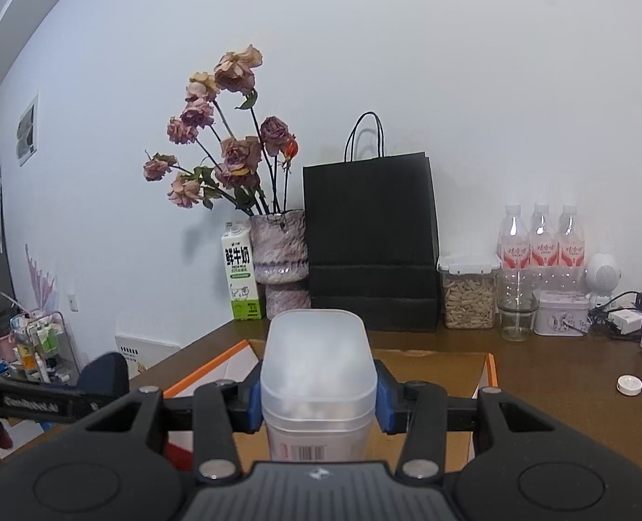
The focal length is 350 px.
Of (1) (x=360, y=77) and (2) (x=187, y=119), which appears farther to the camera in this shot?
(1) (x=360, y=77)

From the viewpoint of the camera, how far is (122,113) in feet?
3.382

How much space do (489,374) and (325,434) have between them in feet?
0.961

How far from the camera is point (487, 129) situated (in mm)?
619

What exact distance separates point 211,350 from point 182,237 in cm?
47.6

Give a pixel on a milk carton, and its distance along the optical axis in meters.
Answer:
[241,276], 0.808 meters

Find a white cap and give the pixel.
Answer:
(629, 385)

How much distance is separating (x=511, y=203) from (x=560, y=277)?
0.597ft

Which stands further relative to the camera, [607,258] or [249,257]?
[249,257]

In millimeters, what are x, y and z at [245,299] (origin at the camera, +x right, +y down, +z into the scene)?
(-180, 93, 816)

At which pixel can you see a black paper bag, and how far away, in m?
(371, 248), 0.655 m

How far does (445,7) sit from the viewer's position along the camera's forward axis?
0.585 meters

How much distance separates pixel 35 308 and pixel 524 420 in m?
2.557

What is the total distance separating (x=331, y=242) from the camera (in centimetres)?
68.8

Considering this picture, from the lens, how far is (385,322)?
25.98 inches

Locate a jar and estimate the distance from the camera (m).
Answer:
(466, 294), 0.596 m

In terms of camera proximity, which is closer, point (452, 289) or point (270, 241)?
point (452, 289)

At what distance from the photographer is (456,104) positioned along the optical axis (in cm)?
63.4

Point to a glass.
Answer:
(517, 304)

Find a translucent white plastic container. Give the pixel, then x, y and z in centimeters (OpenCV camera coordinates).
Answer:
[317,359], at (-0.1, 3.2, 10.8)

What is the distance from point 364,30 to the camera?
2.202 ft

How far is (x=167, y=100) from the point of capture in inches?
36.74

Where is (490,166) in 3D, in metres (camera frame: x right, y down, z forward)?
(0.347, -0.198, 0.633)
